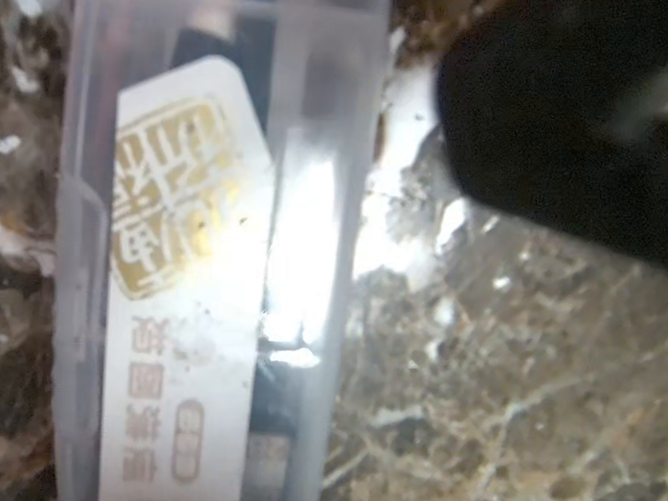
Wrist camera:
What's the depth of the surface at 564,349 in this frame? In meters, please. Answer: Approx. 0.12 meters.
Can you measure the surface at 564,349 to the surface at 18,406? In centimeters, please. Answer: Approx. 11 centimeters.
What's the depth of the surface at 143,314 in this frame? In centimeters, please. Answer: Approx. 6 centimeters.
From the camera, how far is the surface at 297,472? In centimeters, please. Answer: Approx. 8 centimeters.
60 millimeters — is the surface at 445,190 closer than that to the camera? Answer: No.
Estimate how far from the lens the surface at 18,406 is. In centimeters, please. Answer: Approx. 8 centimeters.
